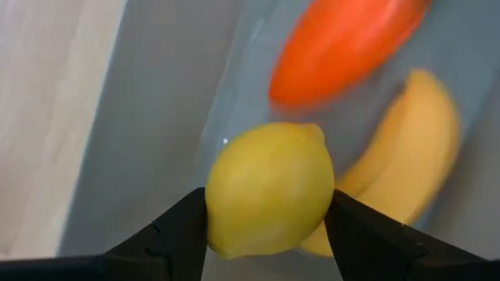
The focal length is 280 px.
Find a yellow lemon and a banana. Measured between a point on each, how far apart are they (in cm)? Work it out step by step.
Yellow lemon: at (268, 189), depth: about 7.3 cm
Banana: at (401, 144), depth: about 10.5 cm
Offset across the image: about 5.4 cm
Depth offset = 10.5 - 7.3 = 3.2 cm
Distance = sqrt(offset across the image^2 + depth offset^2) = sqrt(5.4^2 + 3.2^2) = 6.3 cm
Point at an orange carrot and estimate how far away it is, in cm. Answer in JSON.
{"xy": [344, 45], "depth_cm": 10.3}
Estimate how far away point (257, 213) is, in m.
0.074
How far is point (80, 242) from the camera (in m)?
0.170
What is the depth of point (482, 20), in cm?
12.0
